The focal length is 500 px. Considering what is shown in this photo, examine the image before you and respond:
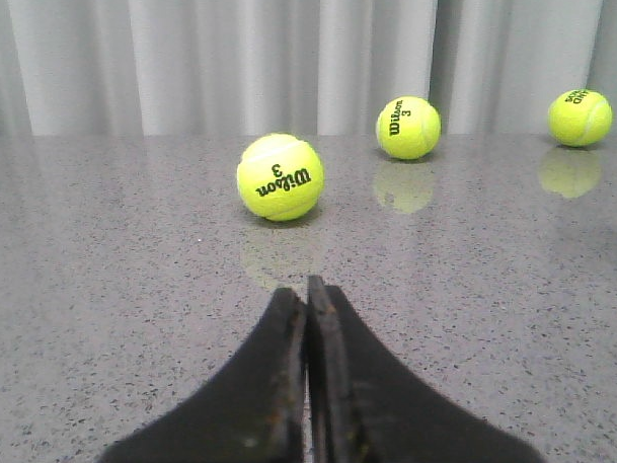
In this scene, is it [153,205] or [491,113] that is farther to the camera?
[491,113]

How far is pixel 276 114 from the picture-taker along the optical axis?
2.137 ft

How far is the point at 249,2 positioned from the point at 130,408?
0.502m

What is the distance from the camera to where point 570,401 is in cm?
21.7

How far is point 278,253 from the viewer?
13.43 inches

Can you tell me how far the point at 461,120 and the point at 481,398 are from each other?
512 millimetres

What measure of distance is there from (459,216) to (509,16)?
1.231ft

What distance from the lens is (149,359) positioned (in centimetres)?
24.3

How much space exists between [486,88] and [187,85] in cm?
39.4

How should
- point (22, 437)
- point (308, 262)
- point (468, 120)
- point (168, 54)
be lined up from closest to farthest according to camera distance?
point (22, 437) → point (308, 262) → point (168, 54) → point (468, 120)

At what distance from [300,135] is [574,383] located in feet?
1.629

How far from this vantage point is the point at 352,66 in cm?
62.9

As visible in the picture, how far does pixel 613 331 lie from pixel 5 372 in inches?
11.74

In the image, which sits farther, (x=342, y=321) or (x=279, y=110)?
(x=279, y=110)

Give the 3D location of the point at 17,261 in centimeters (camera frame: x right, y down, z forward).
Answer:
(-19.5, 2.0, 33.7)

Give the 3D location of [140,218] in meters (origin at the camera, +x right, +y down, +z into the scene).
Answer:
(-0.135, -0.011, 0.400)

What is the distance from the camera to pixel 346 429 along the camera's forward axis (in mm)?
72

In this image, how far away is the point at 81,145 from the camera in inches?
24.06

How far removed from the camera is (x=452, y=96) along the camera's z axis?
65.6 cm

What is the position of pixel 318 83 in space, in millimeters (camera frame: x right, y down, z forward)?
(13, -193, 640)

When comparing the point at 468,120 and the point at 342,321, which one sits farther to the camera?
the point at 468,120

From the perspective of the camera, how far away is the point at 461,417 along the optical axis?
69 mm

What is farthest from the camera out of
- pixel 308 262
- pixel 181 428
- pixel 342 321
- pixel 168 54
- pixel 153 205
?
pixel 168 54
